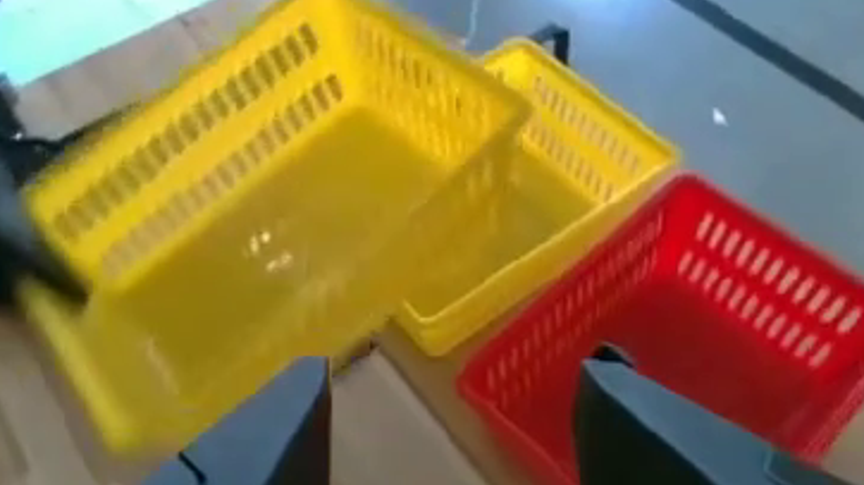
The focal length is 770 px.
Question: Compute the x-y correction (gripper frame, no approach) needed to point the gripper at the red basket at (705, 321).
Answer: The gripper should go 14.6 cm right and 10.6 cm down.

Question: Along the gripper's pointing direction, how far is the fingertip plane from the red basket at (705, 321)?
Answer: About 24.3 cm.

